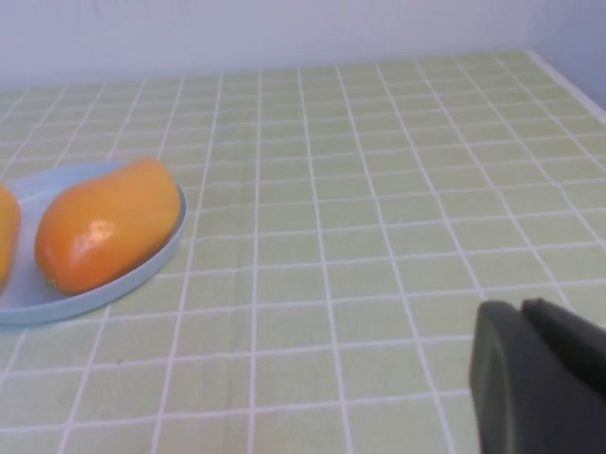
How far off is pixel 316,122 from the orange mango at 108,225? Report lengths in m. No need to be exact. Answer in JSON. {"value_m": 0.29}
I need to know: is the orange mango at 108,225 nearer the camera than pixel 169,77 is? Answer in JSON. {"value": true}
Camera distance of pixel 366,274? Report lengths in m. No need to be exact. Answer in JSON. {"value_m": 0.40}
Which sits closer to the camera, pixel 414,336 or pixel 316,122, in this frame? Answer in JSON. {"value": "pixel 414,336"}
